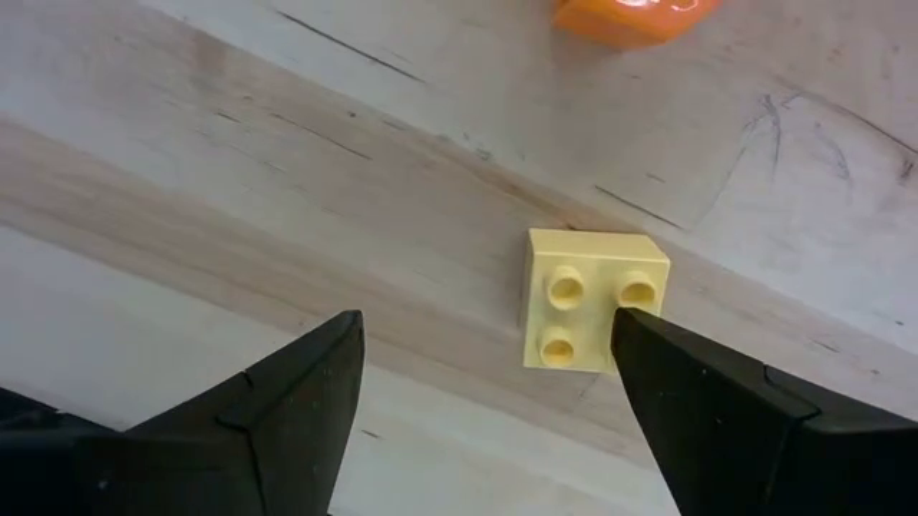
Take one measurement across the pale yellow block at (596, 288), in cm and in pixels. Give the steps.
True size ≈ 3.4 cm
Opposite edges: (591, 372), (600, 233)
Size in pixels = √((600 − 591)² + (372 − 233)²) = 139 px
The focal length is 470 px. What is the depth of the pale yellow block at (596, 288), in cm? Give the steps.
Distance from the camera = focal length × true size / size in pixels = 470 × 3.4 / 139 = 11.5 cm
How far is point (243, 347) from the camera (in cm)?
14.3
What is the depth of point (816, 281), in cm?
12.3
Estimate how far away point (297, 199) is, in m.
0.125
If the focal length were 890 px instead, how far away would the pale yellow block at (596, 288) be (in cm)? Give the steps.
Distance from the camera = focal length × true size / size in pixels = 890 × 3.4 / 139 = 21.8 cm
